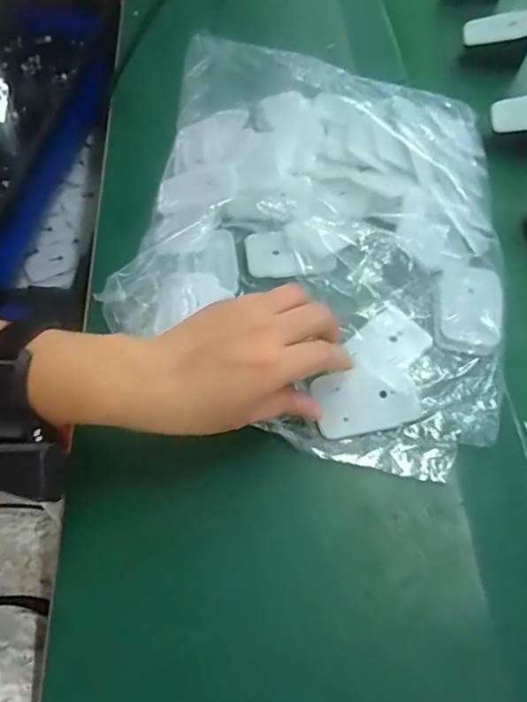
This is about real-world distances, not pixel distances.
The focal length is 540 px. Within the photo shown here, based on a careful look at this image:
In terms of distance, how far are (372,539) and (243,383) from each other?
132 millimetres

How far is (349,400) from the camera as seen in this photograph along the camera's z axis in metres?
0.358

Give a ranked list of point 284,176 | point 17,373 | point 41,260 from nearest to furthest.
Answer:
point 17,373 < point 284,176 < point 41,260

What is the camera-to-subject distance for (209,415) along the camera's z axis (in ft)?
0.970

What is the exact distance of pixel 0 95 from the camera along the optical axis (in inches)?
28.84

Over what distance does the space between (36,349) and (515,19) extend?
0.536 meters

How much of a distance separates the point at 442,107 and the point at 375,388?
0.292 meters

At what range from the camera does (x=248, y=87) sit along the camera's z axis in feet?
1.548

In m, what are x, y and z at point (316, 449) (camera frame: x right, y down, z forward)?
(0.035, 0.064, 0.347)

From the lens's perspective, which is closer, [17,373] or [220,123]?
[17,373]

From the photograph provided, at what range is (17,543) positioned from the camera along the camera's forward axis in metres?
0.438

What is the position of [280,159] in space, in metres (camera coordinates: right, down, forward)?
(0.014, -0.160, 0.449)

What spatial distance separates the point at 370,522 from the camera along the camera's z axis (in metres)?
0.332

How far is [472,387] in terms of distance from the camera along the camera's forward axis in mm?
363

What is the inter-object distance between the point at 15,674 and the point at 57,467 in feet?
0.470

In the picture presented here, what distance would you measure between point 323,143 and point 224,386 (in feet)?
0.864

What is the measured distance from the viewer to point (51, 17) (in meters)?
0.802

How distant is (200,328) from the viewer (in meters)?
0.303

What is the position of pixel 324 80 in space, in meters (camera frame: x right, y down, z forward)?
(0.052, -0.228, 0.451)

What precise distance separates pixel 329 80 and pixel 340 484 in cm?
33.2

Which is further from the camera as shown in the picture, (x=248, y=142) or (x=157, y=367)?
(x=248, y=142)

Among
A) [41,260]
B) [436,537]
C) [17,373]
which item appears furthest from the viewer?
[41,260]

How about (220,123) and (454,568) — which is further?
(220,123)
